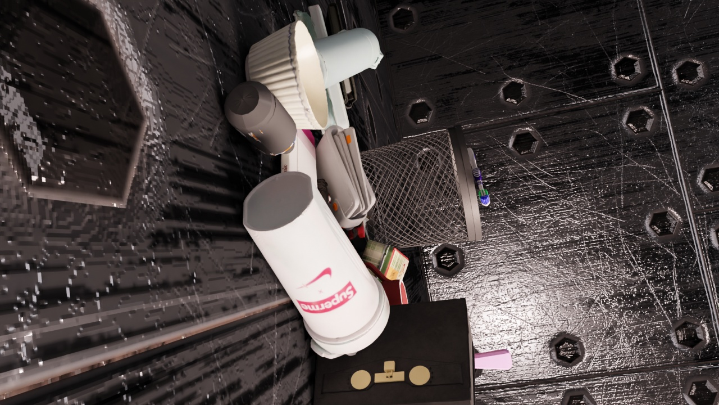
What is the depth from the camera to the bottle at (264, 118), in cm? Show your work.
Edges: (232, 89), (292, 149)
Physical size parallel to the image plane ≈ 8.1 cm
Size in pixels = sqrt((292 - 232)^2 + (149 - 89)^2) = 85 px
Focal length ≈ 520 px
Depth = focal length * physical size / size in pixels = 520 * 8.1 / 85 = 49.6 cm
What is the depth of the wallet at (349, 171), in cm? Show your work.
Edges: (328, 128), (358, 225)
Physical size parallel to the image plane ≈ 12.8 cm
Size in pixels = sqrt((358 - 328)^2 + (225 - 128)^2) = 102 px
Depth = focal length * physical size / size in pixels = 520 * 12.8 / 102 = 65.3 cm
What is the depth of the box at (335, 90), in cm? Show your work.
Edges: (309, 7), (344, 128)
Physical size parallel to the image plane ≈ 20.6 cm
Size in pixels = sqrt((344 - 309)^2 + (128 - 7)^2) = 126 px
Depth = focal length * physical size / size in pixels = 520 * 20.6 / 126 = 85.0 cm
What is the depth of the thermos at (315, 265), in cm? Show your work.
Edges: (269, 177), (365, 348)
Physical size parallel to the image plane ≈ 19.7 cm
Size in pixels = sqrt((365 - 269)^2 + (348 - 177)^2) = 196 px
Depth = focal length * physical size / size in pixels = 520 * 19.7 / 196 = 52.3 cm
